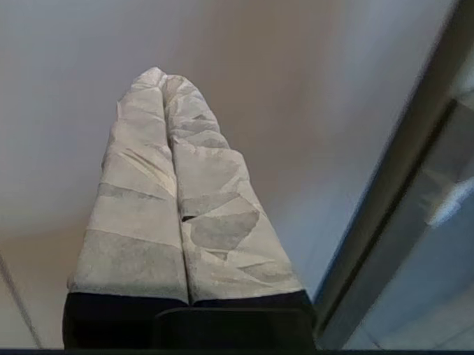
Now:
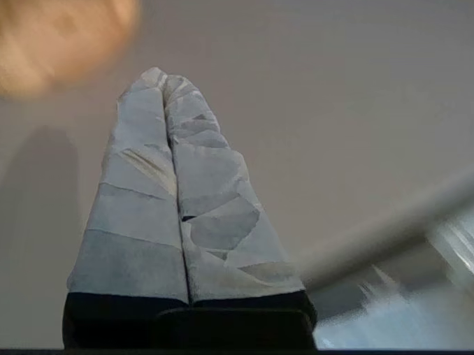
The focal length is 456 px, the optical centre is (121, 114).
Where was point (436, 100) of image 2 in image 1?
out of view
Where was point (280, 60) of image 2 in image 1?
out of view
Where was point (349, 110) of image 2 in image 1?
out of view
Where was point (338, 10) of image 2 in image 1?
out of view
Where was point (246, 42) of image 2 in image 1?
out of view
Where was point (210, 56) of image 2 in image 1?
out of view
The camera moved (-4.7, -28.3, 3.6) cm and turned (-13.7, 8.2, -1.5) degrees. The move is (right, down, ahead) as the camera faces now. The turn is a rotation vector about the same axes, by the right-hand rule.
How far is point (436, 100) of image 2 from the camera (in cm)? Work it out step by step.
Match in image 1: out of view, so can't triangulate
Estimated depth ≈ 29.0 cm
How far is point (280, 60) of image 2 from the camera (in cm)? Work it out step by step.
Match in image 1: out of view, so can't triangulate
Estimated depth ≈ 30.1 cm
